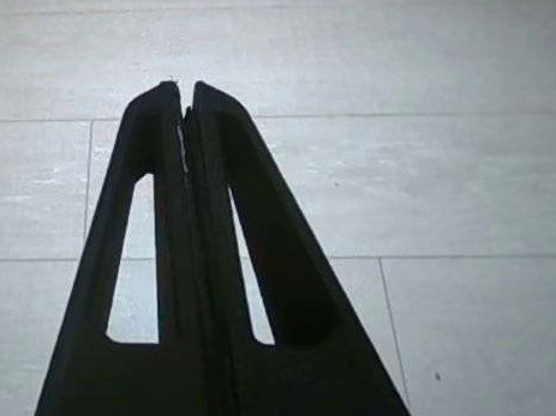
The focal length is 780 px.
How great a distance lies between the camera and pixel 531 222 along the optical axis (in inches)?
36.00

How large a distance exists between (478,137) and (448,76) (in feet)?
0.32

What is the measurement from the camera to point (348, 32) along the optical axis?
1.05 m

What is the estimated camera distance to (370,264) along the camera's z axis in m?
0.86

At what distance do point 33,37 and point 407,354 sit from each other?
60.6 centimetres

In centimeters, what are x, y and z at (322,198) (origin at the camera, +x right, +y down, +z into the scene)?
(4.6, -1.3, 89.8)

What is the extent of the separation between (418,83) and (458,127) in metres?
0.08

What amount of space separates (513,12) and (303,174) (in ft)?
1.33

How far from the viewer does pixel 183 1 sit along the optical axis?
1060 mm

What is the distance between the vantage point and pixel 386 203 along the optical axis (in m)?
0.91

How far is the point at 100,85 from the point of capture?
96.0 centimetres

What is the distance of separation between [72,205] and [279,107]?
0.28 metres

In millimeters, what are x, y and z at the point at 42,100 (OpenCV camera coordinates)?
(-291, -135, 937)

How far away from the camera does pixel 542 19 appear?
1102 millimetres

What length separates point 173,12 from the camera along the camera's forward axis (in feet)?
3.43

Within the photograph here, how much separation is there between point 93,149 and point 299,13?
0.36 meters

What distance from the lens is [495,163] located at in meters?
0.96

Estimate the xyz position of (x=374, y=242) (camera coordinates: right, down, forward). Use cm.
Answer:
(9.8, 3.5, 87.6)
